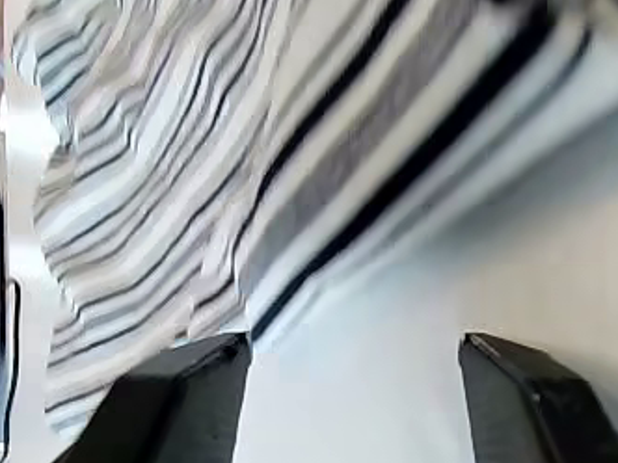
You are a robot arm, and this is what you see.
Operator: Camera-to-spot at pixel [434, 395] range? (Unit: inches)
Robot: Around 4.1 inches.
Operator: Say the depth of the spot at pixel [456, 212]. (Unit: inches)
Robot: Around 3.9 inches.
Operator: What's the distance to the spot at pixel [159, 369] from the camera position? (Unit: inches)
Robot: Around 3.0 inches.
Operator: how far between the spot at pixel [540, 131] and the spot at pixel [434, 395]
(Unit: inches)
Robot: Around 2.0 inches.
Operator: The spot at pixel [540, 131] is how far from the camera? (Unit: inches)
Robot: Around 3.3 inches.
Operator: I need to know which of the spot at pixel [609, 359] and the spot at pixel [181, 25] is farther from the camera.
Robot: The spot at pixel [181, 25].
